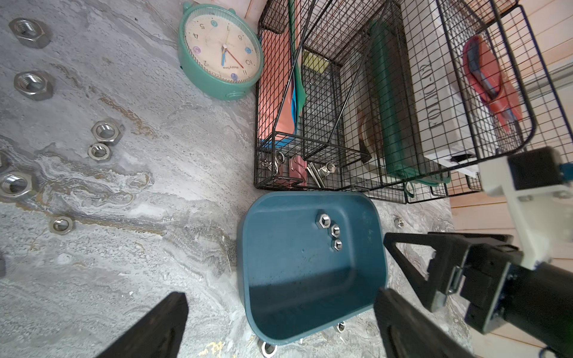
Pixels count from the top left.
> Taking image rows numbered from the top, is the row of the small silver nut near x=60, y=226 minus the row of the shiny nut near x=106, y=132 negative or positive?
positive
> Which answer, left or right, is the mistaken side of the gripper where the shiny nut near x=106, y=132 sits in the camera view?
right
